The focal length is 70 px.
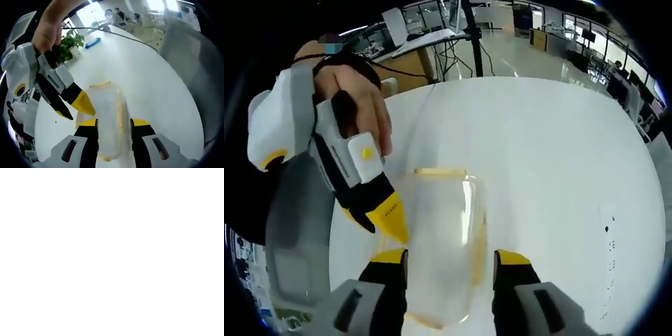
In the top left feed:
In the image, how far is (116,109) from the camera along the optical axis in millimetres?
214

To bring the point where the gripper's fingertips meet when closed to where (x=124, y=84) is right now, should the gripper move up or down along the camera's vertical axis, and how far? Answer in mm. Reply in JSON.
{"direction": "up", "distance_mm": 48}

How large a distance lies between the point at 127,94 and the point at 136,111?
0.06 metres

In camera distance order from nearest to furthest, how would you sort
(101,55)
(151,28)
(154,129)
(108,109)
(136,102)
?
(154,129)
(136,102)
(108,109)
(101,55)
(151,28)

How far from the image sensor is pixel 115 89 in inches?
10.24

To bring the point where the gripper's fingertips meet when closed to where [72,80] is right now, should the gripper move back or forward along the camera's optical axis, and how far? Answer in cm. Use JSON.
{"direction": "back", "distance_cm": 2.8}

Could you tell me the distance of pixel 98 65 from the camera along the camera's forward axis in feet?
1.26

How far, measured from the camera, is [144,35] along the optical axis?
2061 millimetres

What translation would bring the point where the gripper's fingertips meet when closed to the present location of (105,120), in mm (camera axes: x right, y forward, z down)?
(-24, 82, 58)

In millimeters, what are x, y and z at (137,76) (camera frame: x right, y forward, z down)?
(83, 256, -27)

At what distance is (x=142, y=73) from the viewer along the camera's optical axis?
256mm

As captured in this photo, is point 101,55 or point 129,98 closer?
point 129,98

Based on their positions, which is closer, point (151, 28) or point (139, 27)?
point (151, 28)

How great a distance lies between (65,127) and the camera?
23.1 centimetres

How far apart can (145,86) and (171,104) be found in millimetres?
102

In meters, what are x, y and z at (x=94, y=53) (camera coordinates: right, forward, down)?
(-0.139, 0.497, -0.218)

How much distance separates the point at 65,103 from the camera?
1.027 ft

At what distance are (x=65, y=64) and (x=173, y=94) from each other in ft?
3.01

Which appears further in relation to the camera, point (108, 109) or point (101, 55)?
point (101, 55)

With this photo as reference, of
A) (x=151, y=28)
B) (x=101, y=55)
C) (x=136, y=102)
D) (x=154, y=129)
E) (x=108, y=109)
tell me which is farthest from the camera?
(x=151, y=28)

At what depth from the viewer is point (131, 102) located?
211mm

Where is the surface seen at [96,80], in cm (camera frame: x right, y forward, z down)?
(-7.6, 32.0, -1.5)

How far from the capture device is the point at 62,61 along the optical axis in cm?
53.7

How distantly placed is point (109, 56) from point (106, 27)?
74.9cm

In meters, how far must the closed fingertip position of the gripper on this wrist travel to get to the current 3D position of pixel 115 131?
0.10

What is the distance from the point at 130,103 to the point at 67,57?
620 millimetres

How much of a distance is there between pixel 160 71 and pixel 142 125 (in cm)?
22.5
